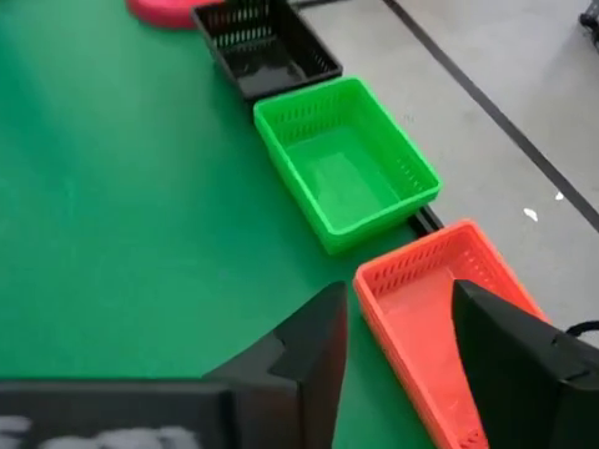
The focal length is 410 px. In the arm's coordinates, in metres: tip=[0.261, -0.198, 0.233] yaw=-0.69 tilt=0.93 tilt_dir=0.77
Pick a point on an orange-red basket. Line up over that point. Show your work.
Orange-red basket: pixel (441, 318)
Spot straight below the gripper: (330, 416)
Gap right in the image: about 0.091 m
Gap up in the image: about 0.077 m
Image right, in the arm's axes = (cos(yaw), sin(yaw)) = (cos(-0.69), sin(-0.69)) = (0.771, -0.637)
Image up, in the arm's axes = (-sin(yaw), cos(yaw)) = (0.637, 0.771)
Move = gap right * image right + gap up * image up = 0.091 * (0.771, -0.637) + 0.077 * (0.637, 0.771) = (0.119, 0.001) m
New position = tip + move = (0.261, -0.198) + (0.119, 0.001) = (0.380, -0.197) m
Length of the move = sqrt(0.119^2 + 0.001^2) = 0.119 m
Lined up before the move (within 0.02 m)? 0.119 >= 0.02, so no
